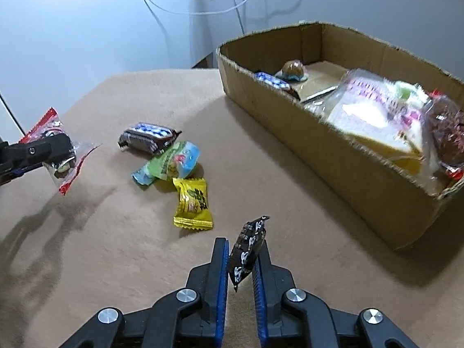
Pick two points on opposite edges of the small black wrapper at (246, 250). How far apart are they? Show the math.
Physical span ≈ 1.1 cm
Edges: (234, 245), (257, 256)
Apparent span = √((257 − 234)² + (256 − 245)²) = 25 px
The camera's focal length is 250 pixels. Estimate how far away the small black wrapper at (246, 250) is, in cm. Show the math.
Distance from the camera = focal length × physical span ÷ apparent span = 250 × 1.1 ÷ 25 = 11.0 cm
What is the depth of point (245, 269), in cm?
10.3
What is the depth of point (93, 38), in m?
0.382
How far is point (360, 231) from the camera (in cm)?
15.5
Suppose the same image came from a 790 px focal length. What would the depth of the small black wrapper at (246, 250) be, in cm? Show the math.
Distance from the camera = focal length × physical span ÷ apparent span = 790 × 1.1 ÷ 25 = 34.8 cm
